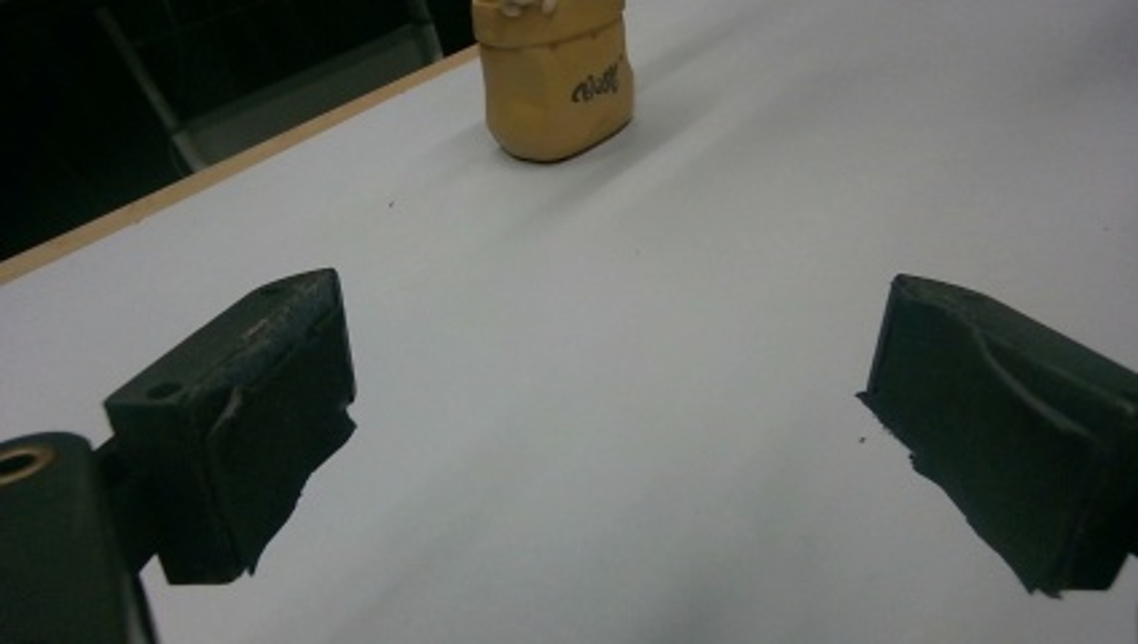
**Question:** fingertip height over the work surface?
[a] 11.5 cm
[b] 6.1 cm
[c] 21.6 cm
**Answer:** [b]

